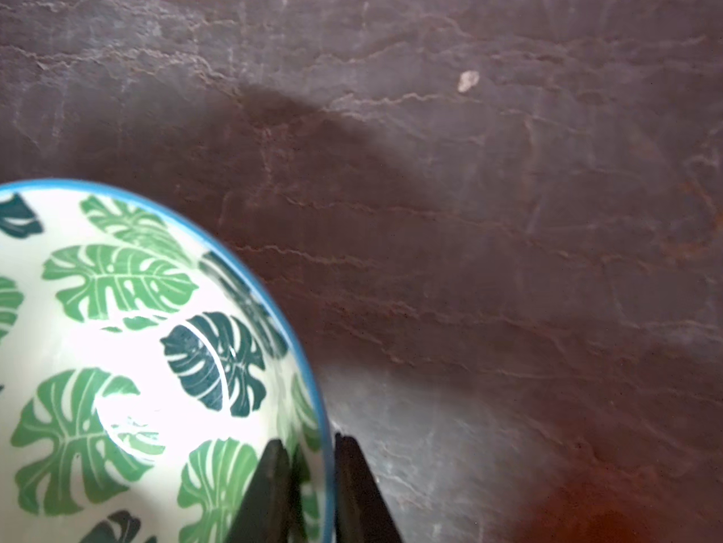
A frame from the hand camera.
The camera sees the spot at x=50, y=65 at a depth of 4.7 inches.
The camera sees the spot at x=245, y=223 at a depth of 5.1 inches.
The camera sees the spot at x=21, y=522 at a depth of 4.1 inches.
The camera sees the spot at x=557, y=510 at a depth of 5.8 inches.
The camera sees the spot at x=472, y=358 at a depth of 5.5 inches.
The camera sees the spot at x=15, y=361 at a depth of 4.1 inches.
